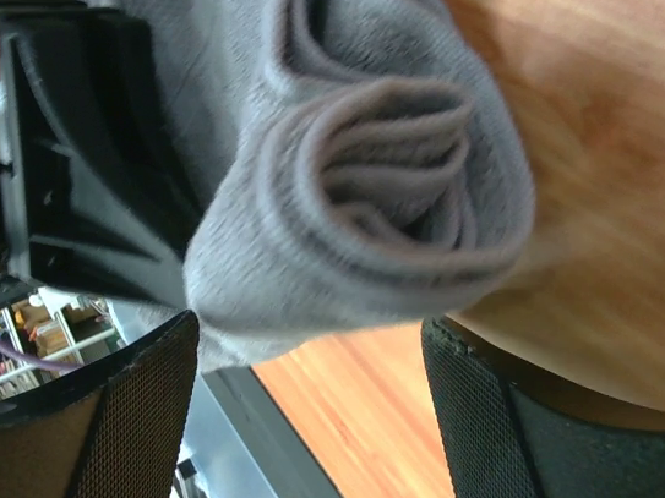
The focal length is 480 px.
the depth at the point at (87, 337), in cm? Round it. 374 cm.
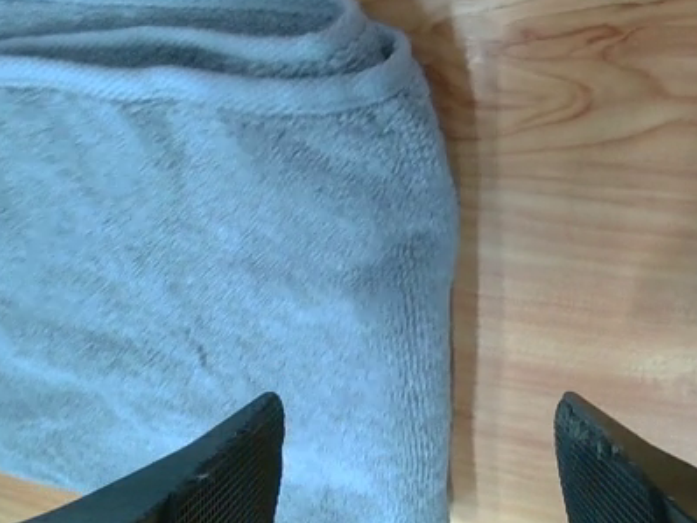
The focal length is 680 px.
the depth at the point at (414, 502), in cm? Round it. 20 cm.
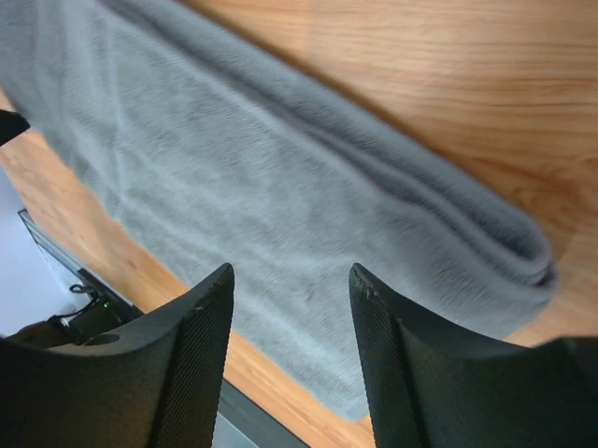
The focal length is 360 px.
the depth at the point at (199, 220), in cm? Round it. 23 cm.
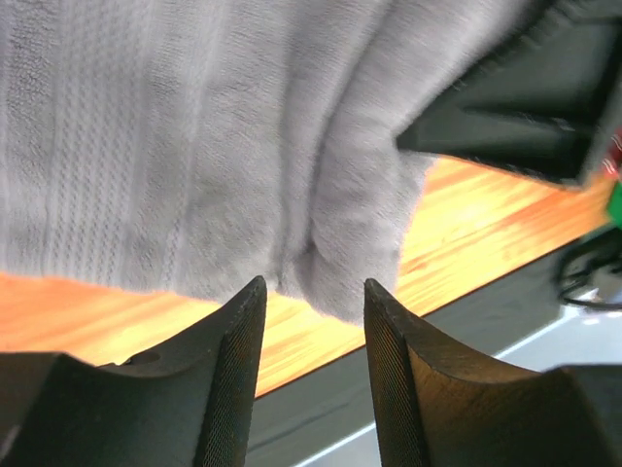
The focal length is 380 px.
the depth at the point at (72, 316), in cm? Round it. 20 cm.
